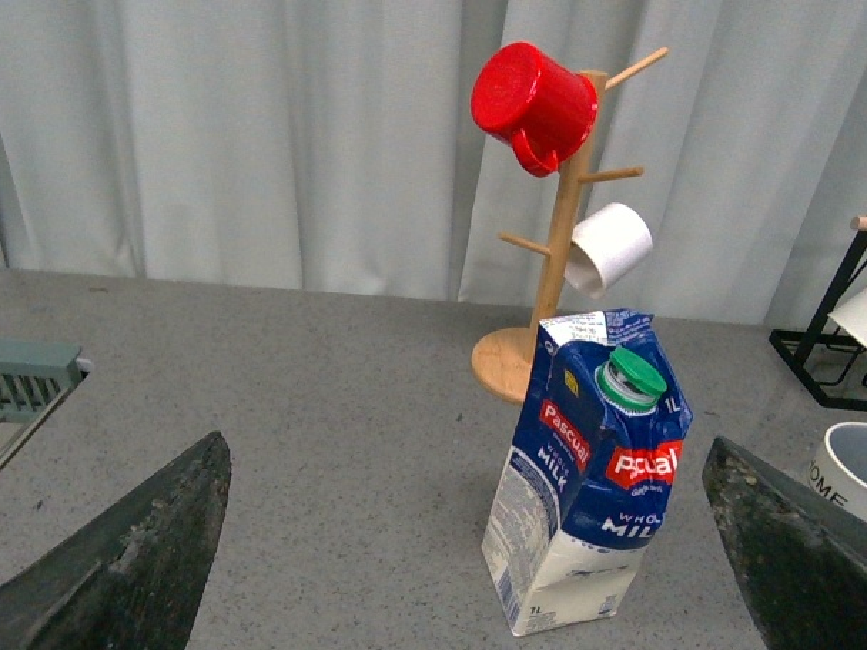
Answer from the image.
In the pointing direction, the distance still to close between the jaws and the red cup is 35.0 cm.
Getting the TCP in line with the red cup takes 7.9 cm right and 1.7 cm up.
